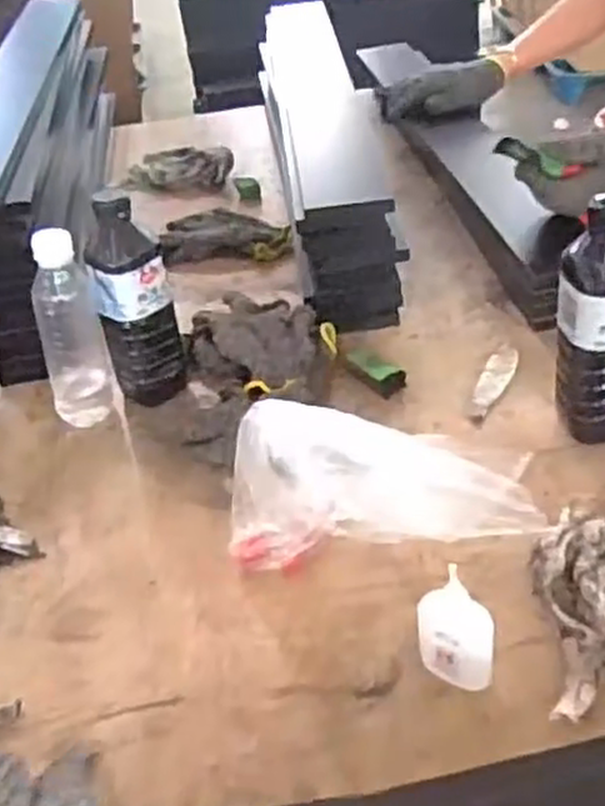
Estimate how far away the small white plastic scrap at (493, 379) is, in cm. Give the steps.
Endpoints: (511, 346), (473, 422)
Real size ≈ 7.8 cm
Size in pixels = √((511 − 473)² + (422 − 346)²) = 85 px
Focal length ≈ 860 px
Distance from the camera = focal length × real size ÷ size in pixels = 860 × 7.8 ÷ 85 = 78.9 cm
